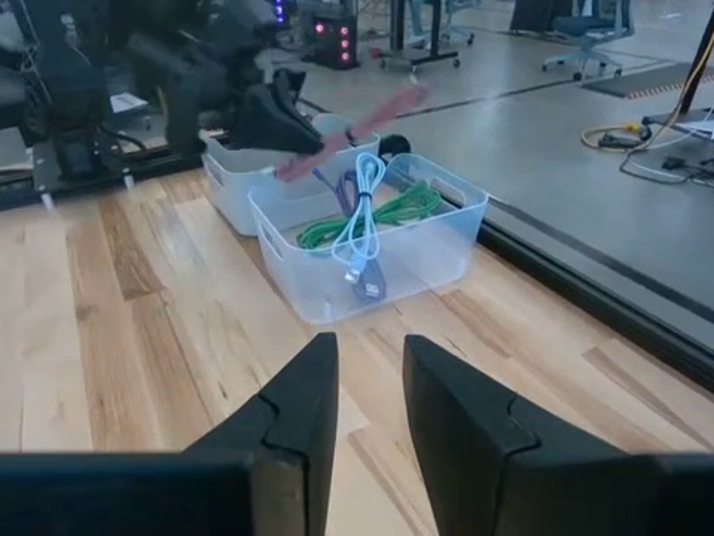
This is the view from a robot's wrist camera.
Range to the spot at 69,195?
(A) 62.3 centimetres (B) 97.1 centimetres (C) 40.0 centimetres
A
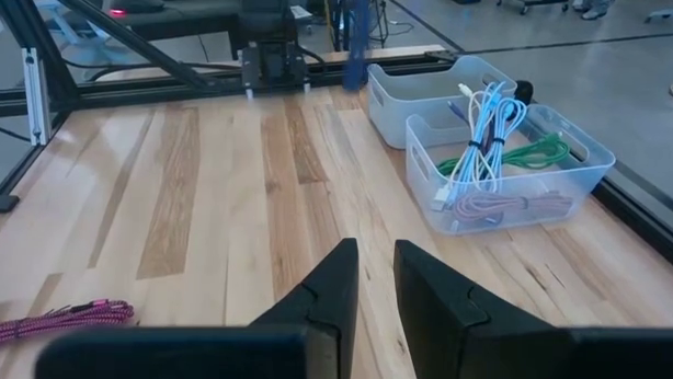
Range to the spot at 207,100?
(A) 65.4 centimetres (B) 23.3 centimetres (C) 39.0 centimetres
A
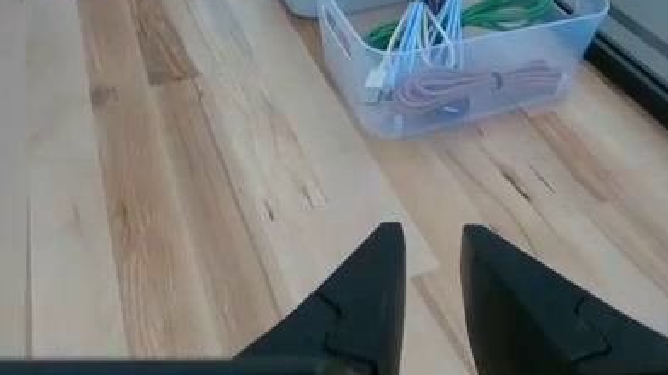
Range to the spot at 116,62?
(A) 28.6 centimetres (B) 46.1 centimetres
B
